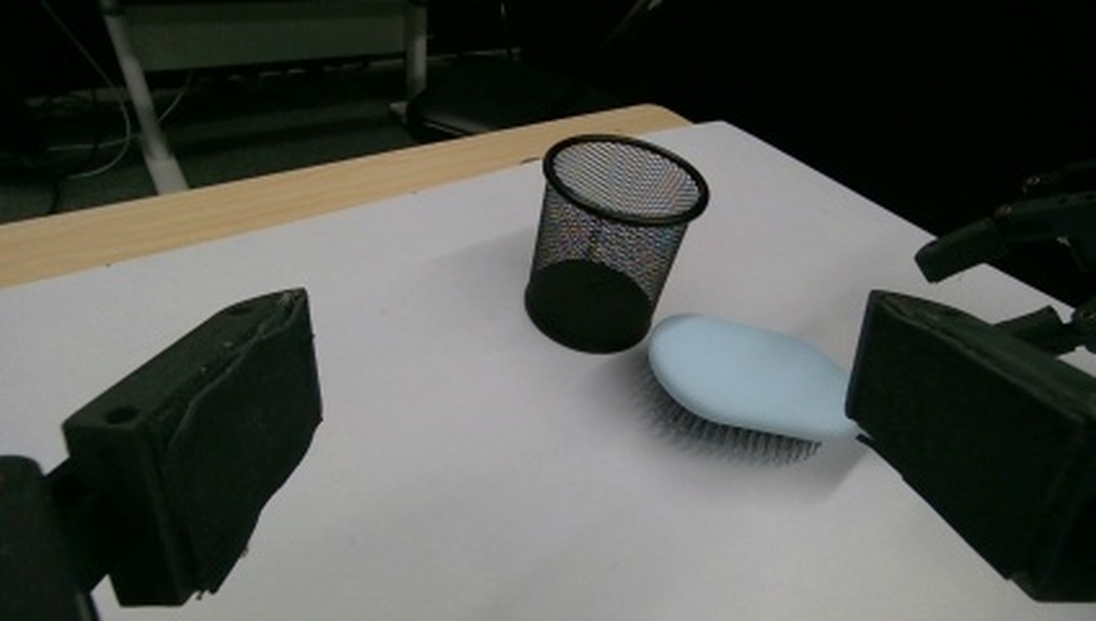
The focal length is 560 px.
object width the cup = 76 millimeters
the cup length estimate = 127 millimeters
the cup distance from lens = 341 millimeters
